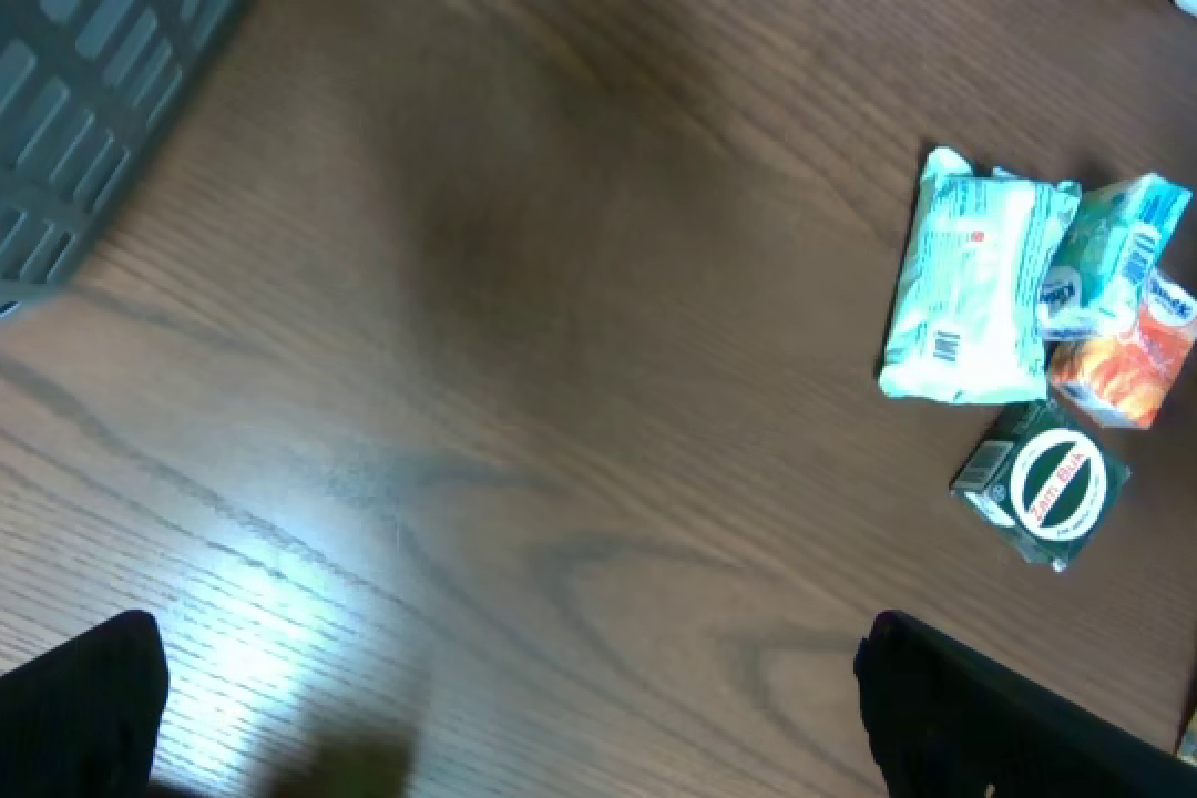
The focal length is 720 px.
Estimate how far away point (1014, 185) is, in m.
0.34
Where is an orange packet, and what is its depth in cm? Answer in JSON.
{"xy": [1113, 373], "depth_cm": 35.4}
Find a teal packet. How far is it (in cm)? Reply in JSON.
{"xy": [1129, 213], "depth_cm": 33.1}
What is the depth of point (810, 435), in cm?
36.2
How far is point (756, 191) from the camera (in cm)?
35.5
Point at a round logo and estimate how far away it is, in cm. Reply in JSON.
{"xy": [1060, 468], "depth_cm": 35.7}
